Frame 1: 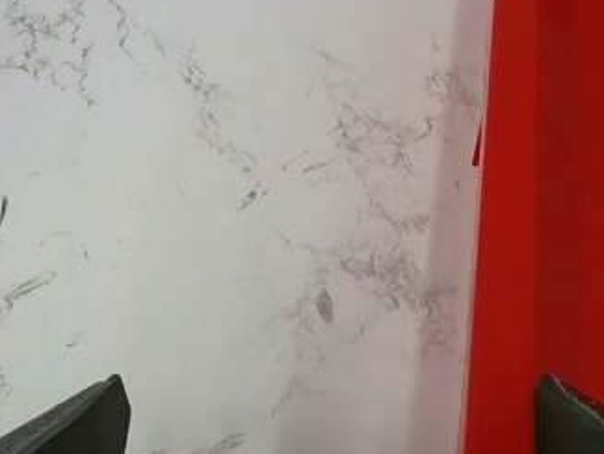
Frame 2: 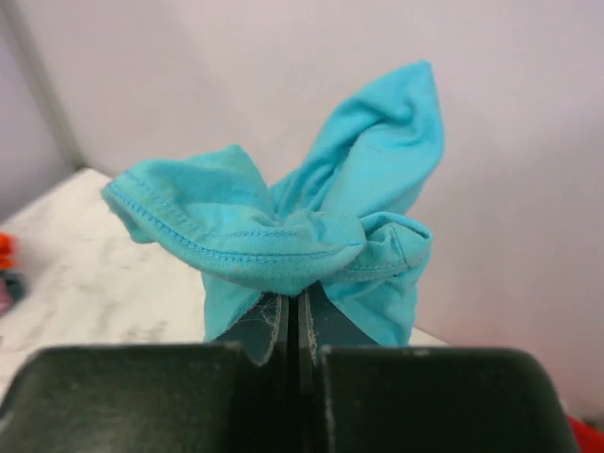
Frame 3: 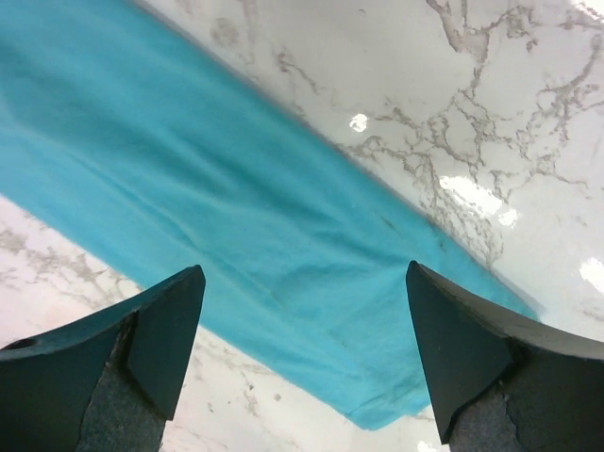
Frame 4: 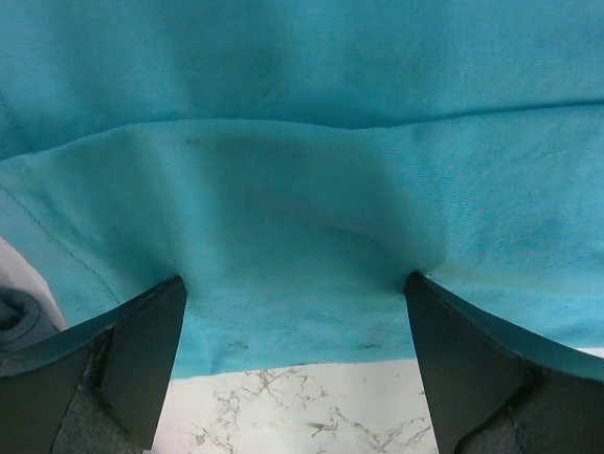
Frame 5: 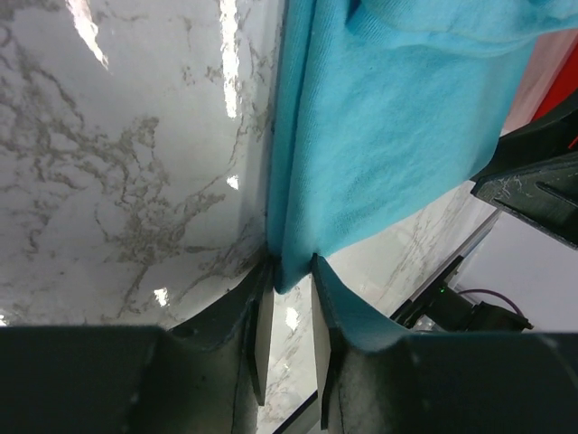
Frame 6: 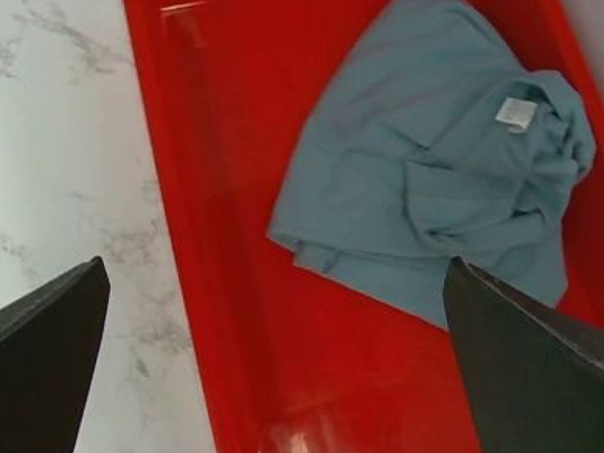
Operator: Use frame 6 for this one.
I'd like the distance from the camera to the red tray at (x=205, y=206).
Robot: 17.0 in
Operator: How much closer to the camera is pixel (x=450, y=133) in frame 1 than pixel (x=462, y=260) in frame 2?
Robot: 9.1 in
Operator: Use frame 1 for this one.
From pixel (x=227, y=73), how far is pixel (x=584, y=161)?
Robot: 6.0 in
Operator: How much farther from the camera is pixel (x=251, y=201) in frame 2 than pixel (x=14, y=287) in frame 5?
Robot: 2.7 in
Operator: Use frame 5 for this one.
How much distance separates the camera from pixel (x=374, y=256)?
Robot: 10.3 in
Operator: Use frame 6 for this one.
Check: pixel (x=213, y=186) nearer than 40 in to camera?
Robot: yes
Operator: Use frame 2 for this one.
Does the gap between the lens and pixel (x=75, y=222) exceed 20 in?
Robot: yes
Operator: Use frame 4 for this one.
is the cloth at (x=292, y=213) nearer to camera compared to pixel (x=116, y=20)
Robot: no
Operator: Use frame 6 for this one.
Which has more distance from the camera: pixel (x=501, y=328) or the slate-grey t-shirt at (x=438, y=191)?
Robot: the slate-grey t-shirt at (x=438, y=191)
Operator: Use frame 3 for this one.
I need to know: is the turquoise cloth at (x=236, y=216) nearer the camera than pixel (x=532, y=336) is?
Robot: no
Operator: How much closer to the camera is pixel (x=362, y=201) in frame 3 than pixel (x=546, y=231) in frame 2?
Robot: 9.7 in
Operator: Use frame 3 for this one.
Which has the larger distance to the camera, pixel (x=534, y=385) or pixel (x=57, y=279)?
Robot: pixel (x=57, y=279)
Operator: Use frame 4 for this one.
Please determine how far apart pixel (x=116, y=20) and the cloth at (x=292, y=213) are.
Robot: 2.8 in
